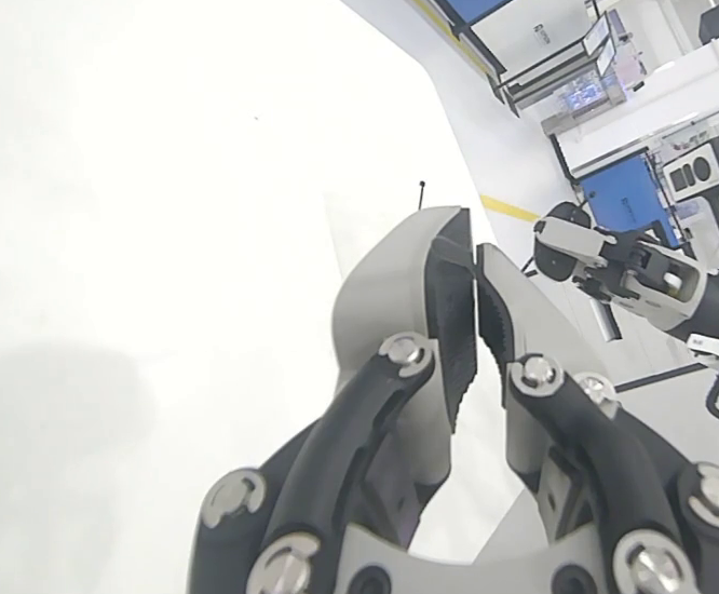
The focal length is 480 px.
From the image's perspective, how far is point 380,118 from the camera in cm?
49.3

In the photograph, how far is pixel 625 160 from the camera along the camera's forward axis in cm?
313.9

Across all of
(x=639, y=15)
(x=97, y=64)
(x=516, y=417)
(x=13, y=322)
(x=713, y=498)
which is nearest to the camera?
(x=713, y=498)

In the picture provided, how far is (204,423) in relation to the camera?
0.266 meters

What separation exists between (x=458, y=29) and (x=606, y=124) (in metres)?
1.478

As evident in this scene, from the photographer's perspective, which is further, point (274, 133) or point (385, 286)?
point (274, 133)

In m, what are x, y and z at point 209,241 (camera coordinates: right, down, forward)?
(-0.080, -0.035, 0.295)

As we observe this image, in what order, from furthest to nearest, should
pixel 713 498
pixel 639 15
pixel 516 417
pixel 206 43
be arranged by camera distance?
1. pixel 639 15
2. pixel 206 43
3. pixel 516 417
4. pixel 713 498

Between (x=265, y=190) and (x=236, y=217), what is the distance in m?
0.037

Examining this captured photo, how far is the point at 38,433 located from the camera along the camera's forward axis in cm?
21.3

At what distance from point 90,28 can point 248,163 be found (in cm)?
10.8

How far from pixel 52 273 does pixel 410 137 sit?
15.20 inches

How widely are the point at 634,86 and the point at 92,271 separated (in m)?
3.787

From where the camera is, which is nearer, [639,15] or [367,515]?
[367,515]

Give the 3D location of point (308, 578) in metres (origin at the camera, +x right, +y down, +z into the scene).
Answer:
(-0.005, 0.033, 0.067)

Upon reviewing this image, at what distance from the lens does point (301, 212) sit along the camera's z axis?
1.203 ft

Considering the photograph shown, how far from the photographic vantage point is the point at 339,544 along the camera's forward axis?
72mm

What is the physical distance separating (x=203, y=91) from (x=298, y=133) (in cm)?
8.5

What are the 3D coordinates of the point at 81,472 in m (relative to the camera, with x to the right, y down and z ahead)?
(-0.100, 0.062, 0.221)

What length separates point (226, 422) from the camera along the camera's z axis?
27.4 cm

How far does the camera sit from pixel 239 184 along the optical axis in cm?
32.4

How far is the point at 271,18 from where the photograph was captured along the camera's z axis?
0.398 metres

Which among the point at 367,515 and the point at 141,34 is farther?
the point at 141,34
